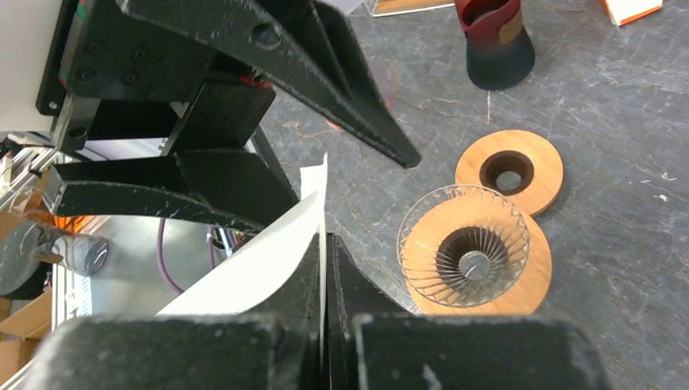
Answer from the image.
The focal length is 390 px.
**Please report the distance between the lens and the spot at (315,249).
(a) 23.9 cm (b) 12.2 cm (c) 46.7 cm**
(b) 12.2 cm

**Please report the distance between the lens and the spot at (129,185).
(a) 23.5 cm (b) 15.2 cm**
(b) 15.2 cm

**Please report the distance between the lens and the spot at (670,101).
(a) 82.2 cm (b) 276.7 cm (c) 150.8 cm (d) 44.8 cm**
(d) 44.8 cm

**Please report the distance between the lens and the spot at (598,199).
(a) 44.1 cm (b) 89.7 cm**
(a) 44.1 cm

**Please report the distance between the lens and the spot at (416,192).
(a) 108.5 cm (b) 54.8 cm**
(b) 54.8 cm

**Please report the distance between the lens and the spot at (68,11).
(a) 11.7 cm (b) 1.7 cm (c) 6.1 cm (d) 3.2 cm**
(a) 11.7 cm

